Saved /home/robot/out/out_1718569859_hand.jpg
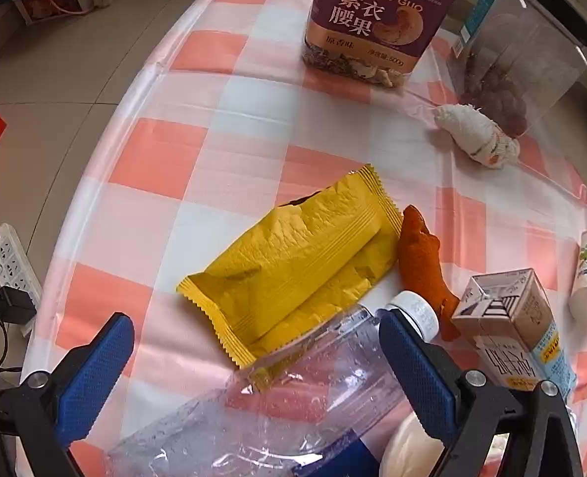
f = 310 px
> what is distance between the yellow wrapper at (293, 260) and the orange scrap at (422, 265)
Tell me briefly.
2.9 in
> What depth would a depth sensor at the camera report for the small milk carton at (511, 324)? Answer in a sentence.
The small milk carton at (511, 324) sits about 4.5 in away.
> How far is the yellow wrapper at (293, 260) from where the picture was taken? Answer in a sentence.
I'd say 6.1 in.
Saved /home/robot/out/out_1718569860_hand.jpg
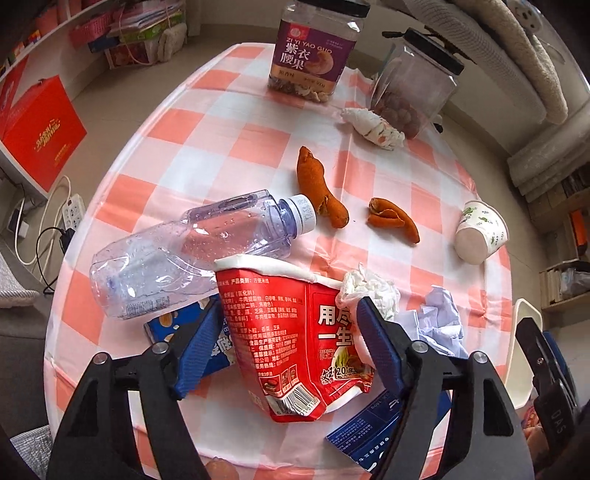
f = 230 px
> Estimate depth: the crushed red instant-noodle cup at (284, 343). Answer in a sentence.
I'd say 3.9 in.
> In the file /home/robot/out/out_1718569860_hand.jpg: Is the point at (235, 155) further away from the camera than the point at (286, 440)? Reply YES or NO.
YES
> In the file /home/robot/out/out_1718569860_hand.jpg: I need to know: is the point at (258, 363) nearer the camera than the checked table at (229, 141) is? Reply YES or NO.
YES
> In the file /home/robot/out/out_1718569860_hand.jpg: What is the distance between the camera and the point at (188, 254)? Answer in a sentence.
I'd say 5.8 in.
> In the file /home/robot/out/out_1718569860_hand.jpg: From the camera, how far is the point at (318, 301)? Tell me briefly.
Depth: 5.8 in.
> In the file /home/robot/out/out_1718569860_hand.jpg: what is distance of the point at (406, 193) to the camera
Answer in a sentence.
The point at (406, 193) sits about 9.9 in away.
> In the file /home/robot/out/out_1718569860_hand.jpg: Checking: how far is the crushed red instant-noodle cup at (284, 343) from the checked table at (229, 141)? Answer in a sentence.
They're about 8.5 in apart.
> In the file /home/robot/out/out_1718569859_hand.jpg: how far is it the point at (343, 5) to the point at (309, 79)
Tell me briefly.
2.8 in or so.
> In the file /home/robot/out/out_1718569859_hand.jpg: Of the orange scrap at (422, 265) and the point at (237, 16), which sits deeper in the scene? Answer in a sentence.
The farther one is the point at (237, 16).
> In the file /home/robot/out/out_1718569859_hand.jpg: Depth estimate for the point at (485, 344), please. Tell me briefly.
Estimated at 5.5 in.
